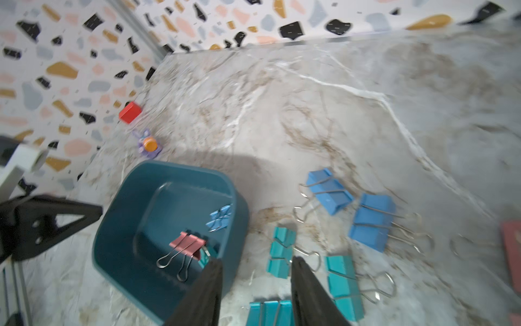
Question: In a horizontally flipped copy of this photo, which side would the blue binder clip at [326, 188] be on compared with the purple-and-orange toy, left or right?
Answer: Left.

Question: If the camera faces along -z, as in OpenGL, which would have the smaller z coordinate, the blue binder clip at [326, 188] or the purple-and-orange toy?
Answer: The purple-and-orange toy.

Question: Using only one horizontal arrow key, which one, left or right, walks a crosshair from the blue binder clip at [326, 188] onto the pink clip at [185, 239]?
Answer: Left.

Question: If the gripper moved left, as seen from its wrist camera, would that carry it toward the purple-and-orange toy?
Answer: Yes.

